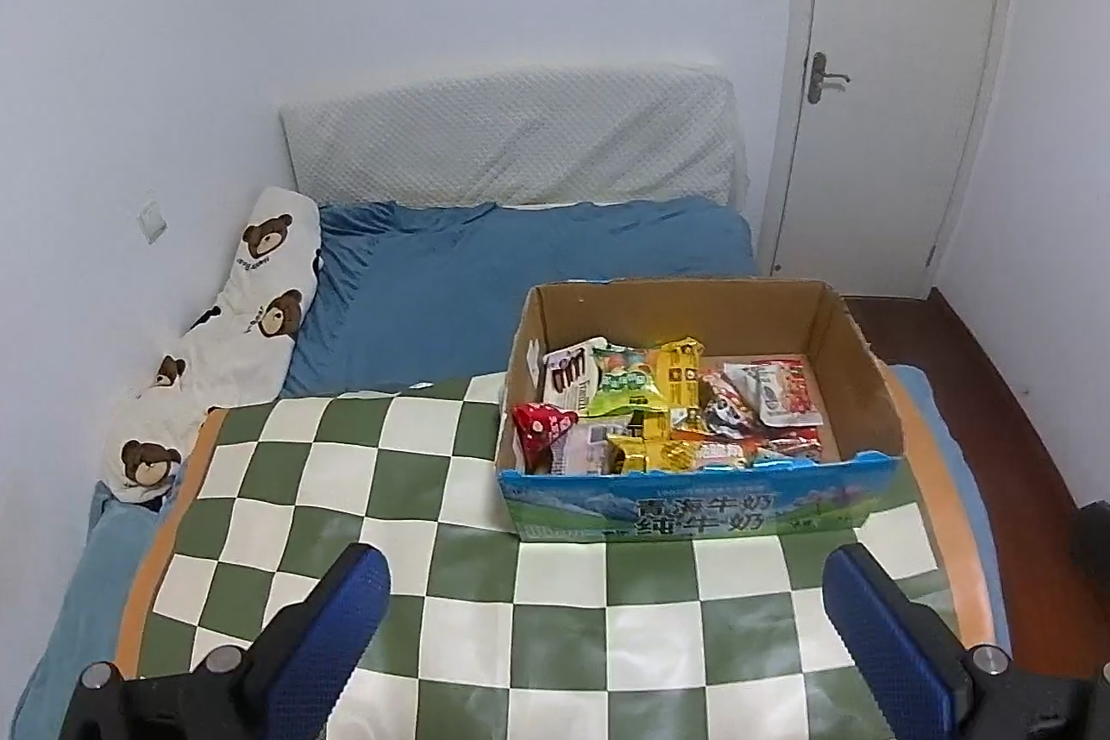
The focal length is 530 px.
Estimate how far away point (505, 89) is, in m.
1.45
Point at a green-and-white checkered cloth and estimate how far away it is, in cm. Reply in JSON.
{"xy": [635, 734], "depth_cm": 35.1}
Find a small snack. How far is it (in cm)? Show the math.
Location: (539, 423)
Edge pixels: (516, 406), (554, 443)
Span in pixels = √((554 − 516)² + (443 − 406)²) = 53 px
Actual span ≈ 4.9 cm
Depth = focal length × actual span ÷ span in pixels = 530 × 4.9 ÷ 53 = 49.0 cm
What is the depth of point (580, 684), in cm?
37.9
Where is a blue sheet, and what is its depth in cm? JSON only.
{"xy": [419, 294], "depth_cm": 131.4}
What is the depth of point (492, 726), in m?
0.35
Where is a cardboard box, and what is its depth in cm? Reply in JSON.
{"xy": [750, 317], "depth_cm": 58.1}
